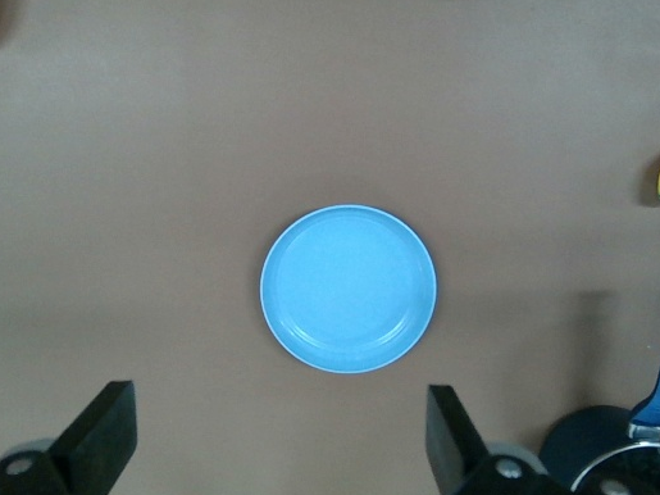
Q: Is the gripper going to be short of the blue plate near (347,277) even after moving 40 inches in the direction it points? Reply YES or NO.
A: NO
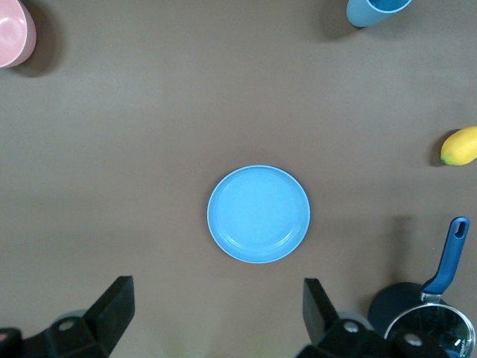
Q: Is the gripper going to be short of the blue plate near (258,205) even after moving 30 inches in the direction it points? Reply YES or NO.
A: NO
